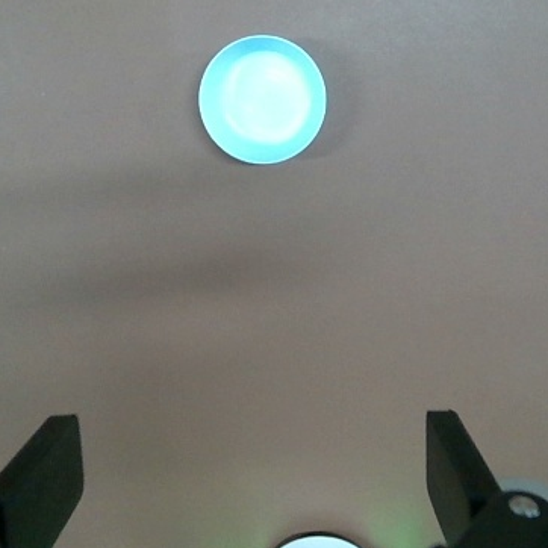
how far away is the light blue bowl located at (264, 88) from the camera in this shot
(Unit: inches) 23.0 inches
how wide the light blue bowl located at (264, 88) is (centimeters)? 12.2 centimeters
